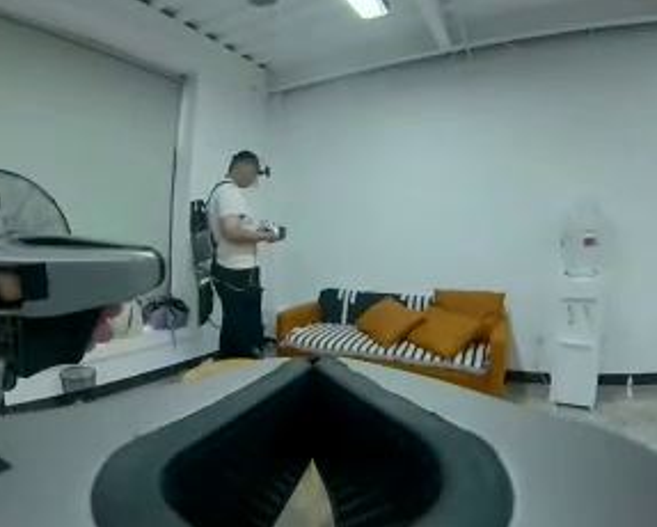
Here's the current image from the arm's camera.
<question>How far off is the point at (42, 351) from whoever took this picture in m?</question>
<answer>0.17</answer>
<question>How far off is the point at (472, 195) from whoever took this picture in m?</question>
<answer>2.62</answer>
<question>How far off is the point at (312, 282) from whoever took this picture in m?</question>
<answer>3.41</answer>
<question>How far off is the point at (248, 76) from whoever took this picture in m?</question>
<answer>3.11</answer>
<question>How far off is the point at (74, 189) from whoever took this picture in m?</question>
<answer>2.12</answer>
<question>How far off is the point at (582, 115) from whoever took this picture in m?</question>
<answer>2.13</answer>
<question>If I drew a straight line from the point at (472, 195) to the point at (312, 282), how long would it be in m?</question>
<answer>1.67</answer>
